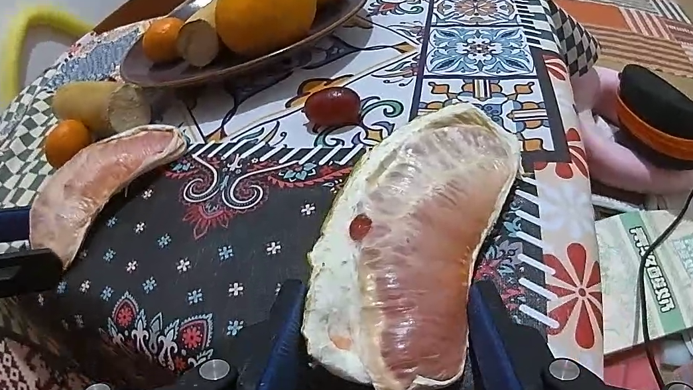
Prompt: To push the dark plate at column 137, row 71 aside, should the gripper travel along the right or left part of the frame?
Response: Left

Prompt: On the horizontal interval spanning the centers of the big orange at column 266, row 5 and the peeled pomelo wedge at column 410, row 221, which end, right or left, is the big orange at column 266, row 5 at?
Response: Left

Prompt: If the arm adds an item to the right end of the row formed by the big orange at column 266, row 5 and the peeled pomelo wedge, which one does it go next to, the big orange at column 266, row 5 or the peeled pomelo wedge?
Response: The peeled pomelo wedge

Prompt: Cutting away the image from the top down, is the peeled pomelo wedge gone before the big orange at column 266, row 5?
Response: No

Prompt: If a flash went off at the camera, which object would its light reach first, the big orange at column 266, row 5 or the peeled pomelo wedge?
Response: The peeled pomelo wedge

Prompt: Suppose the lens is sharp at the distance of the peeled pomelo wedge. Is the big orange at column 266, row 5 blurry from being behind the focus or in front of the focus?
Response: Behind the focus

